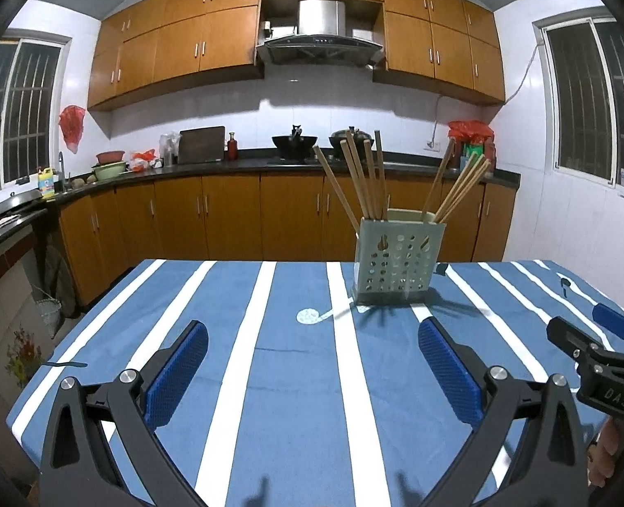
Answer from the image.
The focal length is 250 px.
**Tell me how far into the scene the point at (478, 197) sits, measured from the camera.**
approx. 60.3 inches

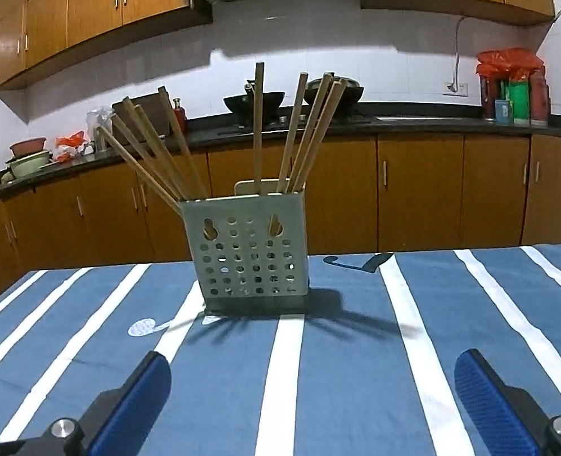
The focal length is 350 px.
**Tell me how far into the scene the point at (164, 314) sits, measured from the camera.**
approx. 16.5 inches

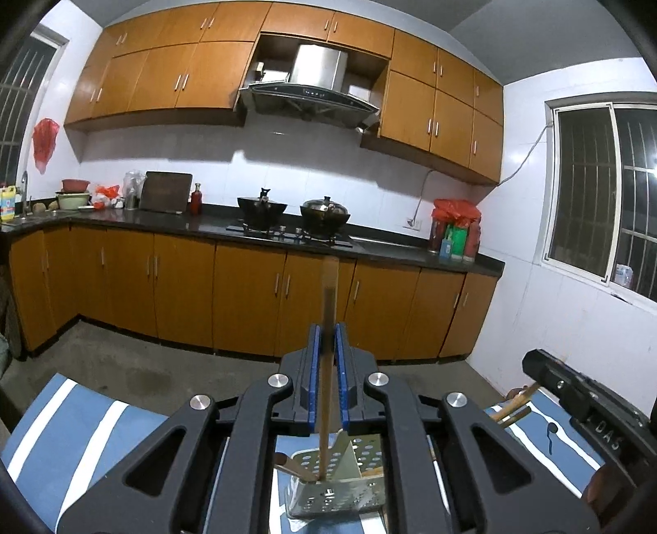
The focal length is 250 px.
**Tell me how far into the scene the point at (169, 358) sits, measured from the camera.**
approx. 49.3 inches

